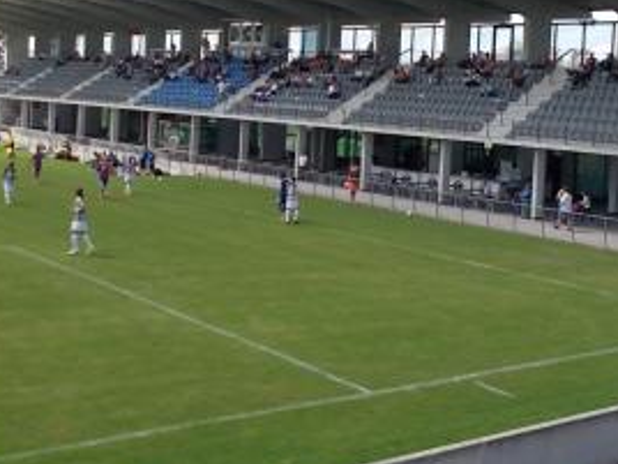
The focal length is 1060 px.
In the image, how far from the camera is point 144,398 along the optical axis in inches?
618

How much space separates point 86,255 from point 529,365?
13.1 meters

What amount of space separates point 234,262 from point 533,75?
22150 mm

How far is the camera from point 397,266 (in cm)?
2796

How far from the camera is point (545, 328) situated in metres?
21.2

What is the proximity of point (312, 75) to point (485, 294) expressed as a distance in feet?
109

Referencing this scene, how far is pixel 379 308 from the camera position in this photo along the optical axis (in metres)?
22.6

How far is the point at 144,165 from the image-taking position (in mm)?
51288

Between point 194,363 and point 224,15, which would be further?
point 224,15

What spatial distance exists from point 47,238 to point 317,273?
26.1ft

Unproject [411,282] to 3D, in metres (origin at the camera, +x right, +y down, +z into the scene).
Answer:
(2.48, 1.21, 25.71)

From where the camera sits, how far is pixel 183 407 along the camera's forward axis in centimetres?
1534

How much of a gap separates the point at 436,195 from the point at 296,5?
63.4ft

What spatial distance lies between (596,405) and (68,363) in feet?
26.9

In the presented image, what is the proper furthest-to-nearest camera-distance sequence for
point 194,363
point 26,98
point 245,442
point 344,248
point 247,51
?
point 26,98 > point 247,51 > point 344,248 > point 194,363 > point 245,442

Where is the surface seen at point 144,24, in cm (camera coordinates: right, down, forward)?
(-1165, -1469, 7515)

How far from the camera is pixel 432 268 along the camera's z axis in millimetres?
27870

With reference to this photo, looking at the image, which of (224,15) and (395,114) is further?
(224,15)

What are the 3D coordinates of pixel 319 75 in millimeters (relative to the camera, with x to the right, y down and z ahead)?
(536, -8315, 55971)

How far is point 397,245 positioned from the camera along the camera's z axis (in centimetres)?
3177

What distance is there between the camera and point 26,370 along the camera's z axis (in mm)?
16843

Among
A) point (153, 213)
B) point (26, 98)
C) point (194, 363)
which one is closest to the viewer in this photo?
point (194, 363)

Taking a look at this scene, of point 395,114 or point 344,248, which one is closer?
point 344,248
